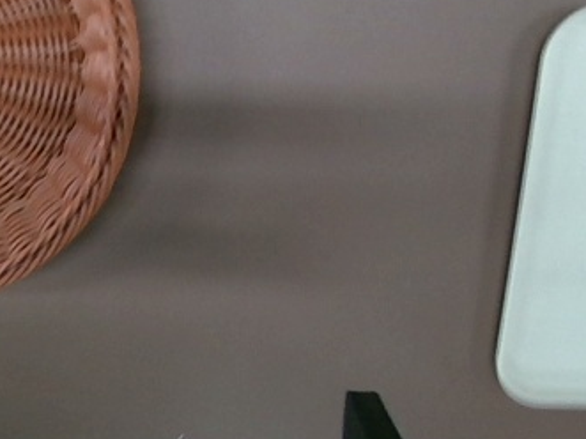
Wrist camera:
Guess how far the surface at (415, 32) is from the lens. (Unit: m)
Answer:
It's about 0.42 m away.
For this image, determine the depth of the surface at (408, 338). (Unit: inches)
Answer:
Maybe 19 in.
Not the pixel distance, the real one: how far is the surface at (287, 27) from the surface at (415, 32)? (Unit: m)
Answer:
My estimate is 0.08 m.
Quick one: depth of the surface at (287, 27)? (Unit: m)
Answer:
Approximately 0.41 m.
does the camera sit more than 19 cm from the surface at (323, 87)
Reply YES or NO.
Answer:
YES.
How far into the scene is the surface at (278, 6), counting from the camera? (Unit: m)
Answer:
It's about 0.40 m away.
